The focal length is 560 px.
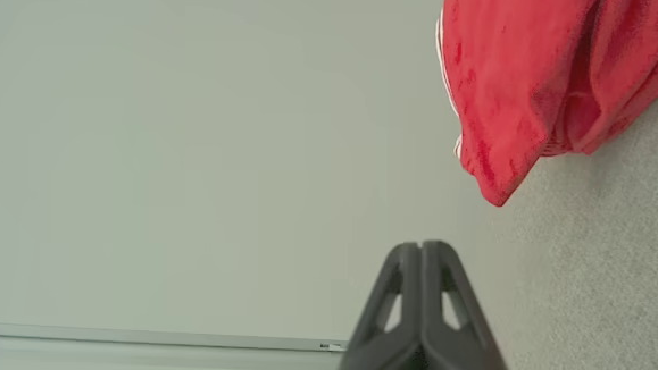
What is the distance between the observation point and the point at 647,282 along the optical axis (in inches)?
7.31

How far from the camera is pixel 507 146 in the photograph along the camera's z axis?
8.85 inches

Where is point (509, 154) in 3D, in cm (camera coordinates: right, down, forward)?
(7.5, -1.3, 22.4)

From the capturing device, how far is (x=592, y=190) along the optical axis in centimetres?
22.4

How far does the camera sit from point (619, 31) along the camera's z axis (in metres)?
0.177

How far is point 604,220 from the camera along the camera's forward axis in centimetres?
21.6

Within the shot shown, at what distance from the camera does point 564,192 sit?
0.249 metres

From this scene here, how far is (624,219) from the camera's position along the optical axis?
0.661 feet

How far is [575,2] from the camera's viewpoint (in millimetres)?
174

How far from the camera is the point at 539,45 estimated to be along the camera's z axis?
0.629 feet
